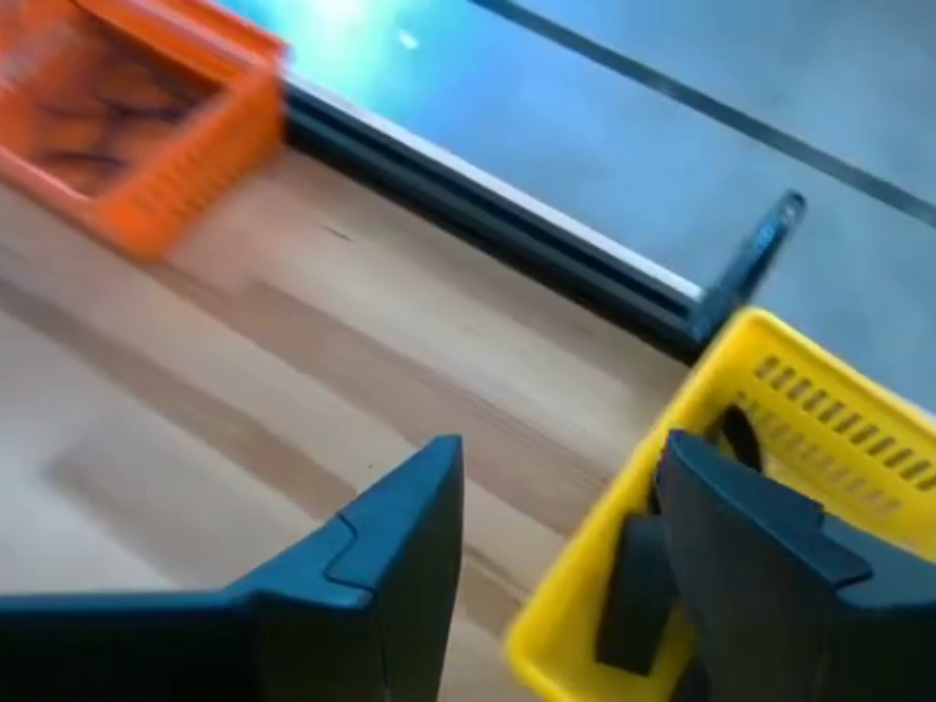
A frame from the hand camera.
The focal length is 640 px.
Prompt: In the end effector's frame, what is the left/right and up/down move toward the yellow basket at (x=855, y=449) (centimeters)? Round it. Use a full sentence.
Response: To center the yellow basket at (x=855, y=449) on the tool axis, the gripper moves 12 cm to the right and 6 cm down.

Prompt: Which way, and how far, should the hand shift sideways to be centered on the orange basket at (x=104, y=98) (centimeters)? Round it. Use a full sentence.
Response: The left/right gap between the gripper fingers and the orange basket at (x=104, y=98) measures 21 cm to the left.

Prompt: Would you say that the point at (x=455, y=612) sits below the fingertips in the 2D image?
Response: Yes.

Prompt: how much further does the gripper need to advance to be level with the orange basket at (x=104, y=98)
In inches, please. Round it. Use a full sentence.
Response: Along the gripper's pointing direction, the orange basket at (x=104, y=98) lies ahead of the fingertips by 9 in.

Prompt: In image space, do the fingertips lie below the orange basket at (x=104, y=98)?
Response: Yes.

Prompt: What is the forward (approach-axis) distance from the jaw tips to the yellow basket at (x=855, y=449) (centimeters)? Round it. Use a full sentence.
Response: The approach-axis offset between the TCP and the yellow basket at (x=855, y=449) is 12 cm.

